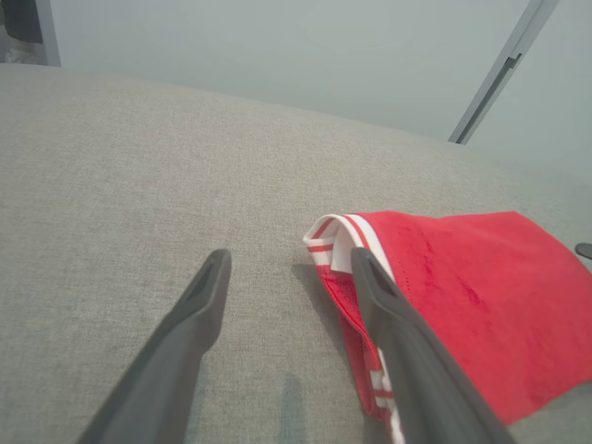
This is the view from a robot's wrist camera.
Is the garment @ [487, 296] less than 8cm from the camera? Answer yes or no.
no

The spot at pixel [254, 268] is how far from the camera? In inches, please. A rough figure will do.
8in.

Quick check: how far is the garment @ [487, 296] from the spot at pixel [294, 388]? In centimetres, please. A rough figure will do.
12cm or so.

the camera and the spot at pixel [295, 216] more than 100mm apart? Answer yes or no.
yes

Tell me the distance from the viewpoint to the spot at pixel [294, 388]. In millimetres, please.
That's 154mm.

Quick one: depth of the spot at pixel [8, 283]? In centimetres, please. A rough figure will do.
15cm or so.

